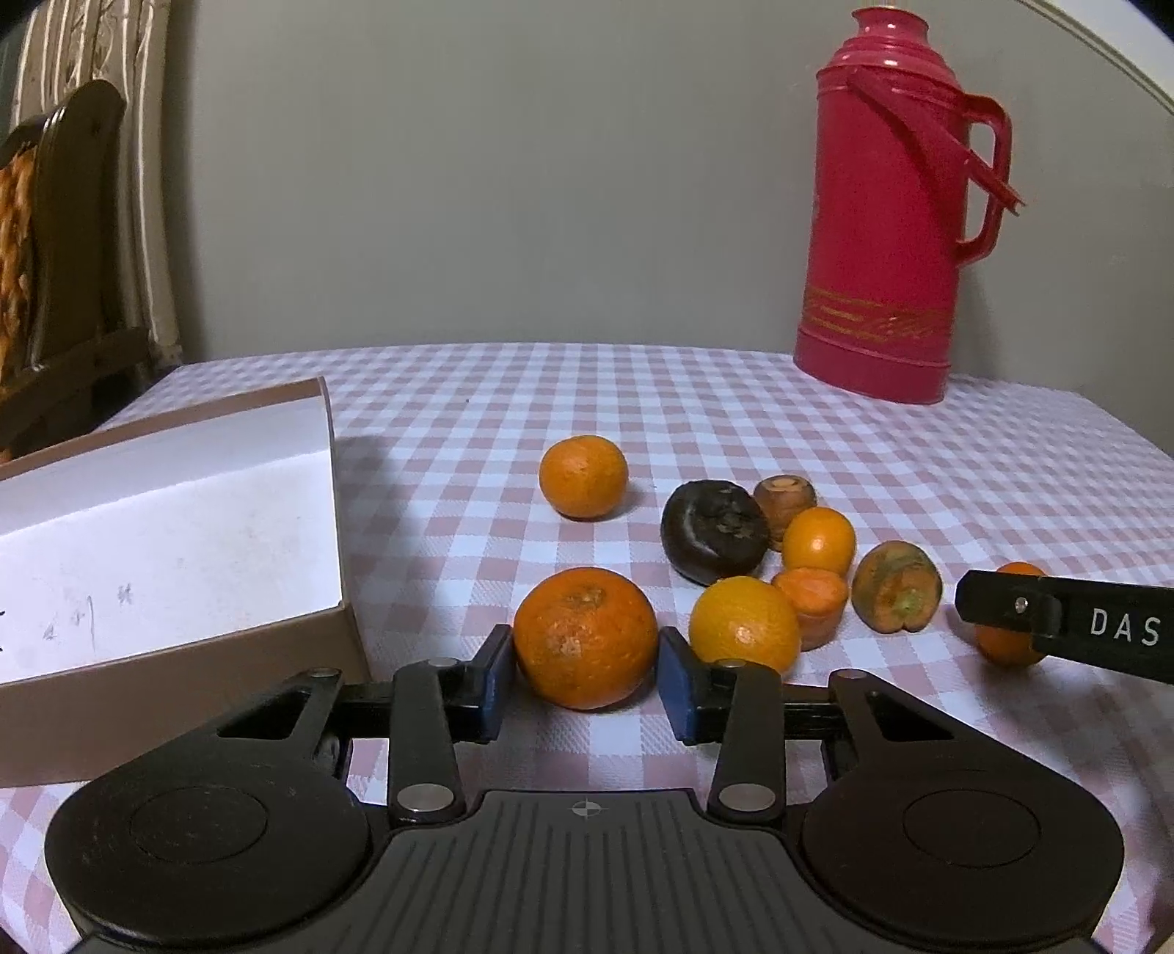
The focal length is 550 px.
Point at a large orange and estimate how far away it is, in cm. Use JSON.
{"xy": [585, 637], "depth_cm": 13.1}
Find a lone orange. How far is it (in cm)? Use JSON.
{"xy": [584, 478], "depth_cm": 23.0}
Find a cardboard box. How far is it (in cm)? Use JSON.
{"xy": [169, 588], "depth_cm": 18.4}
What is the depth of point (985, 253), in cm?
32.4
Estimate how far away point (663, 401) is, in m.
0.380
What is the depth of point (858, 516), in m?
0.250
